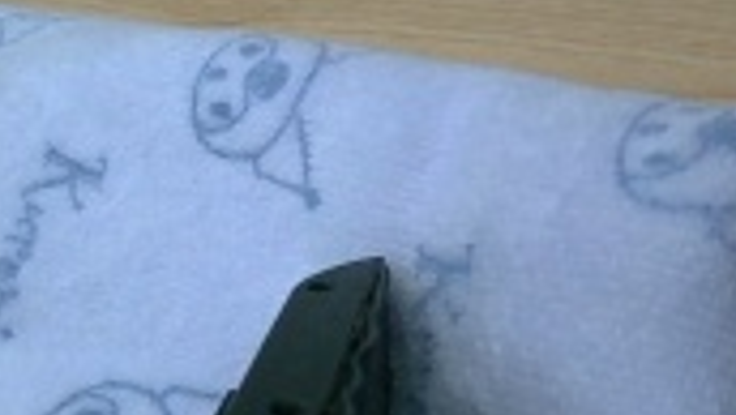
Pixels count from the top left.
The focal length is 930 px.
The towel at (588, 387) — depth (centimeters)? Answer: 7.7 cm from the camera.
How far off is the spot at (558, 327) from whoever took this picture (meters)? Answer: It's roughly 0.080 m from the lens.
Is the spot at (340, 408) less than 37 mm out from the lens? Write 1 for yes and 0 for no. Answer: 0
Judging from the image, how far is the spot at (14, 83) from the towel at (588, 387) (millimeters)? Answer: Roughly 95 mm in a straight line.
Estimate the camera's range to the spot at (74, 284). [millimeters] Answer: It's roughly 115 mm from the lens.
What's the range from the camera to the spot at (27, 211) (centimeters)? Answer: Around 12.3 cm.
